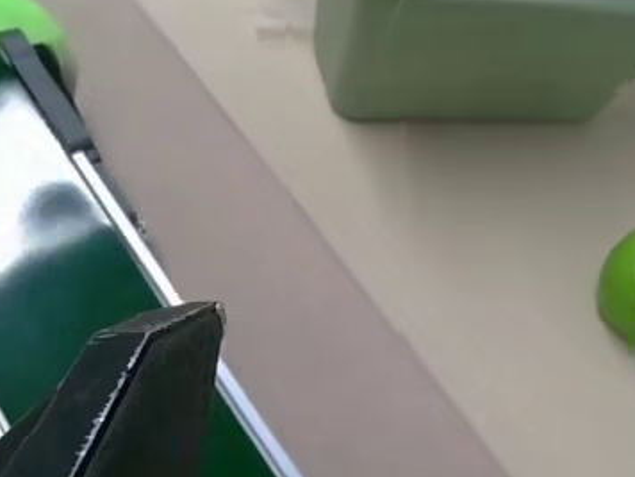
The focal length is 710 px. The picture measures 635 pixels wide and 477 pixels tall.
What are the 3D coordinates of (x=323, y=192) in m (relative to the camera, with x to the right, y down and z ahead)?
(0.005, -0.030, 0.473)

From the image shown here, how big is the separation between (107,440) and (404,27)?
15.80 inches

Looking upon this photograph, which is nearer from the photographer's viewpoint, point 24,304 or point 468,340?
point 24,304

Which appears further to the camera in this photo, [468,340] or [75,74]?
[75,74]

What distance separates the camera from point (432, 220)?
479 millimetres

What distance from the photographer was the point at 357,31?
447 mm

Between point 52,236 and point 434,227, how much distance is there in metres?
0.246

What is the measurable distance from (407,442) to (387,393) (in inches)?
1.18

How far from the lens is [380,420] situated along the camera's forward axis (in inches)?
15.15

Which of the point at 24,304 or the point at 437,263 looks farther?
the point at 437,263

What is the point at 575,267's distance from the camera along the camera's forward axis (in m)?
0.482

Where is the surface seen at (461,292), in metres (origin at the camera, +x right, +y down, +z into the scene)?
(0.093, 0.035, 0.449)

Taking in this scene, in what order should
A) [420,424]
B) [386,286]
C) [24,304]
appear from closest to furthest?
[24,304]
[420,424]
[386,286]

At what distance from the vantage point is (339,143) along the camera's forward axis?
0.503 meters

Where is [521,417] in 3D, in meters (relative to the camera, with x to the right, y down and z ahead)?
(0.121, 0.106, 0.404)

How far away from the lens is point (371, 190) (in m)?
0.483

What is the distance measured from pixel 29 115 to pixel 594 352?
35.8cm

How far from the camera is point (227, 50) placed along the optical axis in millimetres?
534

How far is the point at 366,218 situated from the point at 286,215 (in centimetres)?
5.4

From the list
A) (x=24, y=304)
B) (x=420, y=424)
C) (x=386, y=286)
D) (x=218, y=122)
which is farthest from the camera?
(x=218, y=122)

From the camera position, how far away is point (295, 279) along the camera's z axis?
1.406 ft

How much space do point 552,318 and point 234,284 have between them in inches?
8.14

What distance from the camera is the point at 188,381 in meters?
0.090
